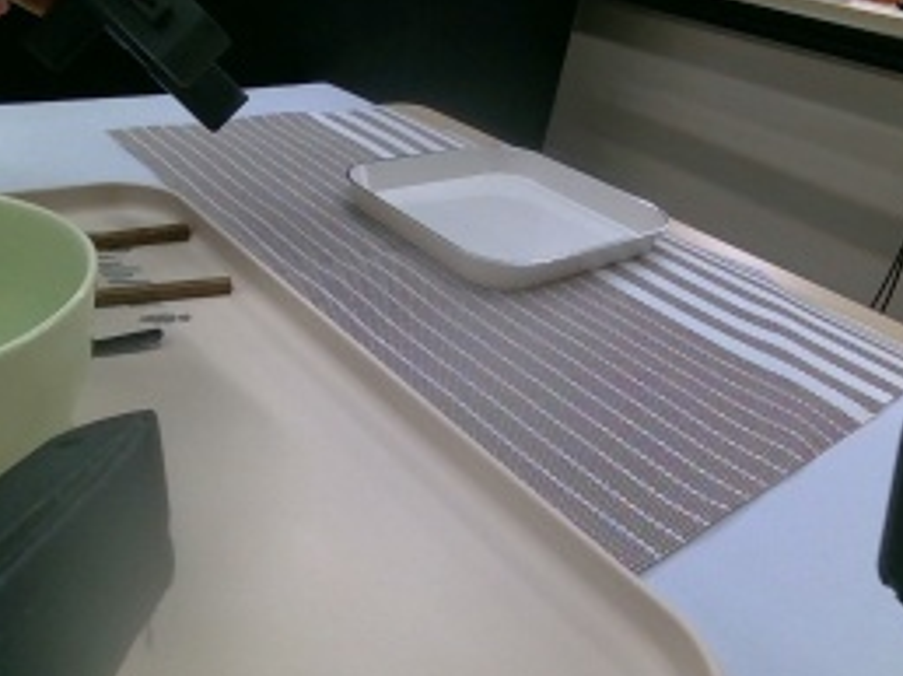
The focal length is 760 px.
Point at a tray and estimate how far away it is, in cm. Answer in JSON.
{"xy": [516, 222], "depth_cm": 45.1}
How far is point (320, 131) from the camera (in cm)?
55.3
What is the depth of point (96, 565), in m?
0.070
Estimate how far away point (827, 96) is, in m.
1.299
